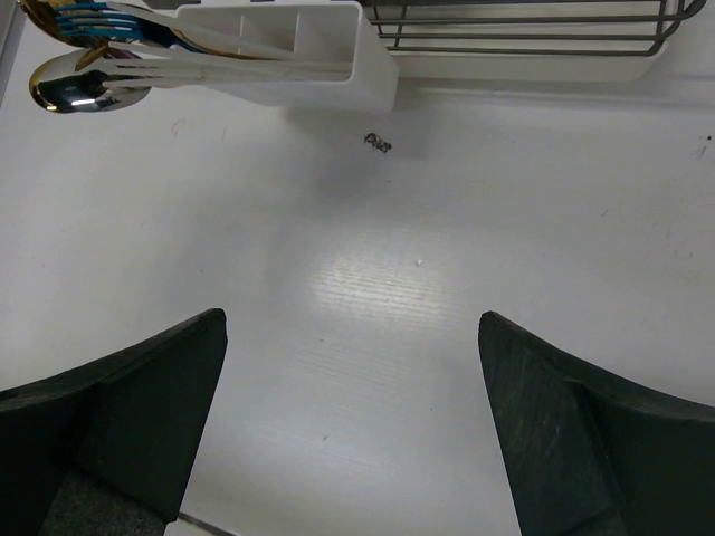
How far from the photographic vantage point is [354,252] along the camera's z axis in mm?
406

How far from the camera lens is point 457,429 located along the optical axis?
357 mm

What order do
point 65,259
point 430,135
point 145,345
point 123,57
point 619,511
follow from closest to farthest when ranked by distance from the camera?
1. point 619,511
2. point 145,345
3. point 123,57
4. point 430,135
5. point 65,259

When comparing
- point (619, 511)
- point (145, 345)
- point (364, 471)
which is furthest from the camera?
point (364, 471)

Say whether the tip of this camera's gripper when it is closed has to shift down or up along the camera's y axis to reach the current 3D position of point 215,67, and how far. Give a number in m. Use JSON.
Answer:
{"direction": "up", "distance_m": 0.143}

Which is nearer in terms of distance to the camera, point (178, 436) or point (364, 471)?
point (178, 436)

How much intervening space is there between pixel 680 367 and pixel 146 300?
491mm

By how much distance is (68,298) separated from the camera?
501mm

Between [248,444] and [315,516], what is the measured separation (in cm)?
8.8

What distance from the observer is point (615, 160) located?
0.35 m

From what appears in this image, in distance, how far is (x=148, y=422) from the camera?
0.10m

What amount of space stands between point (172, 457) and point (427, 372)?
0.928ft

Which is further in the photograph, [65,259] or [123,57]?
[65,259]

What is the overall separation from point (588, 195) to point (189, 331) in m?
0.34

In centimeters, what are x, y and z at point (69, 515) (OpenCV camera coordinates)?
(-5.1, 4.3, 7.5)

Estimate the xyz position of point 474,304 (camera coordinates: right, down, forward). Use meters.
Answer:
(0.090, 0.033, 0.368)

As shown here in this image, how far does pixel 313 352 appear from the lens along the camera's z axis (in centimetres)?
40.4

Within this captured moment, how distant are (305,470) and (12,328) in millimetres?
408

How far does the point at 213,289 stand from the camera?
445 millimetres

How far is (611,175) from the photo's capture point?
1.150ft

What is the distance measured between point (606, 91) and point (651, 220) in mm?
115

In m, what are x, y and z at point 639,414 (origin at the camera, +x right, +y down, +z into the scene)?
(0.041, 0.022, 0.065)

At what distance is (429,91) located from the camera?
1.335ft

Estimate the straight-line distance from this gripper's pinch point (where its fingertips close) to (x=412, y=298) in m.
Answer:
0.24

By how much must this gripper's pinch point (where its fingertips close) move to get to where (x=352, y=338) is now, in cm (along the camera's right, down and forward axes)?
(-0.8, 4.7, 24.5)

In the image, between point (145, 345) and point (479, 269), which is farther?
point (479, 269)

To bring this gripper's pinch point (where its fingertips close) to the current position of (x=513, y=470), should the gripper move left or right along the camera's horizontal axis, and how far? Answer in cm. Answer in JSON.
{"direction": "right", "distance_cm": 4.4}
